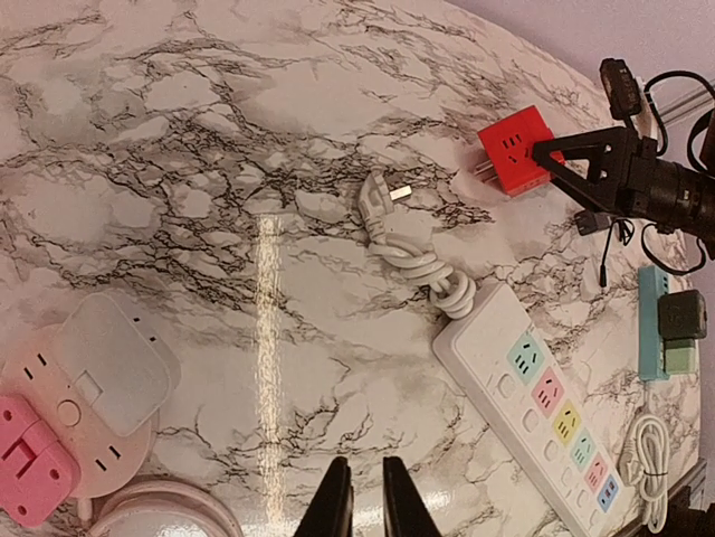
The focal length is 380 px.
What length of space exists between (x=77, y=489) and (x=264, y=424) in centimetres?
12.6

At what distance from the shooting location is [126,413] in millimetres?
153

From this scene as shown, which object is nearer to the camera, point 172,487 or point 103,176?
point 172,487

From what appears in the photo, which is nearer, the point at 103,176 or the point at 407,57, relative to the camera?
the point at 103,176

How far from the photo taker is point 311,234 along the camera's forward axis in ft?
0.868

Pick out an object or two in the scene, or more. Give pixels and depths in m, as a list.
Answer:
- red plug [514,150]: 0.309 m

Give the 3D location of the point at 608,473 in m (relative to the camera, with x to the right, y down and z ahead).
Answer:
(0.254, 0.206, 0.301)

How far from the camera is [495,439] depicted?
289 mm

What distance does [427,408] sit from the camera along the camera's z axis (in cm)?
27.1

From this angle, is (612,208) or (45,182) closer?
(45,182)

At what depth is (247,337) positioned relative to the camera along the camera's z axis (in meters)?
0.233

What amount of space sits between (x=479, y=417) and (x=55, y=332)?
1.013ft

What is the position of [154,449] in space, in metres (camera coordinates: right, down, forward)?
(-0.131, 0.108, 0.194)

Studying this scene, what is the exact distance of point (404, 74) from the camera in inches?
13.25

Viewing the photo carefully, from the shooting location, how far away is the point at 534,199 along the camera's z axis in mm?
370

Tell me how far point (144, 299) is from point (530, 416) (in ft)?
0.965

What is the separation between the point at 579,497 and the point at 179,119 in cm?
47.5

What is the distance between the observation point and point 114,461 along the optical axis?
15.9cm
